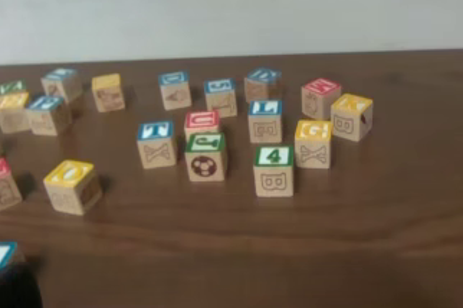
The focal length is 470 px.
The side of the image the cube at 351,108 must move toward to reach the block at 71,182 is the left.
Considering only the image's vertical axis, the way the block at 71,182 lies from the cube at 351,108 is down.
